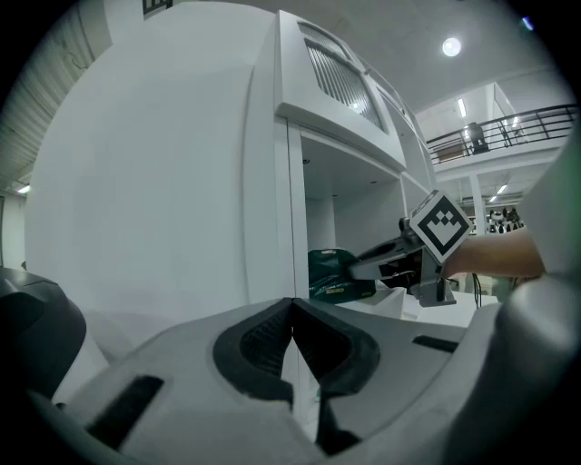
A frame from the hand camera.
For this image, determine the depth of the pack located at (335, 273). A rough figure will do.
Answer: Close to 0.21 meters.
For this image, determine the depth of the point at (288, 272). A rough figure will do.
Answer: Close to 0.12 meters.
For this image, determine the depth of the point at (412, 178). A rough figure will do.
Answer: Close to 0.29 meters.
For this image, determine the depth of the point at (279, 318). A rough figure will do.
Answer: Close to 0.09 meters.
For this image, determine the depth of the point at (357, 125). A rough figure will do.
Answer: Close to 0.15 meters.
For this image, determine the depth of the point at (325, 184). A rough figure will do.
Answer: Close to 0.29 meters.
Compute the norm of the vector from the point at (412, 178) to the pack located at (335, 273). A rough figure will do.
Answer: My estimate is 0.34 meters.
